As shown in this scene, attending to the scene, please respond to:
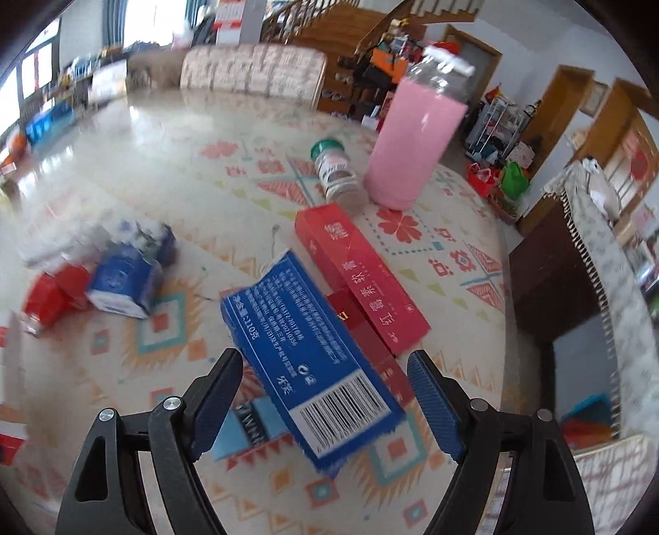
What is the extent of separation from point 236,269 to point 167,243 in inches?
2.42

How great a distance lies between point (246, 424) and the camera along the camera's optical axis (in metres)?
0.12

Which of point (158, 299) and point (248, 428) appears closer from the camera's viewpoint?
point (248, 428)

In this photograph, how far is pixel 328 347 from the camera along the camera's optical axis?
9.7 cm

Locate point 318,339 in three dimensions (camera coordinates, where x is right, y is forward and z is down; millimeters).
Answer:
(-2, 99, 22)

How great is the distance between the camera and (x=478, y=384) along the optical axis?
0.17 meters

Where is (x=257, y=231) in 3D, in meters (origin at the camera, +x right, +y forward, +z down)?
(-0.059, 0.212, -0.046)

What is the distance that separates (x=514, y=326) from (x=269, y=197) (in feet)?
0.98

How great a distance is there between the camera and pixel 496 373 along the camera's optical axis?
184mm

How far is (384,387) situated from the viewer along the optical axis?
0.09 metres

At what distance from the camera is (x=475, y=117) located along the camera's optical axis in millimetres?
2710

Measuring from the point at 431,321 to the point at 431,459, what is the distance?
114 mm

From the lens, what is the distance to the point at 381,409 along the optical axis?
8.1 centimetres

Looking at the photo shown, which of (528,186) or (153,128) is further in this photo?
(528,186)

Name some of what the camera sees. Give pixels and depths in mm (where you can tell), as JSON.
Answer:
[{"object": "long red box", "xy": [363, 276], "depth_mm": 177}, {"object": "green-capped spice bottle", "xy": [336, 173], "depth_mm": 224}, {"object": "small blue carton", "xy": [128, 280], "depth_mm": 134}, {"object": "dark cabinet", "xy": [552, 284]}, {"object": "blue toothpaste box", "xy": [305, 358], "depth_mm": 95}]

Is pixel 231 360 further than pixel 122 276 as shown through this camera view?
No

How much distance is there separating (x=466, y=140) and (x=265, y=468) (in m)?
4.07

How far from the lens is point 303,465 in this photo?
0.12 m
